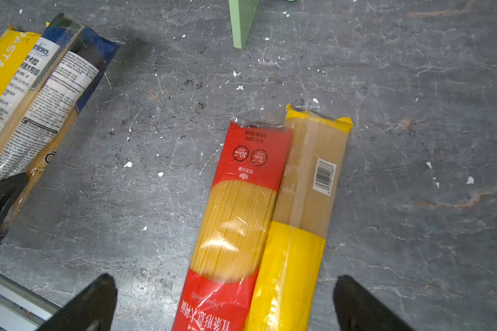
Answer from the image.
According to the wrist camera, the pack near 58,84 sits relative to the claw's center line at 4.3 cm up.
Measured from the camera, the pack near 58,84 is 25.3 cm away.
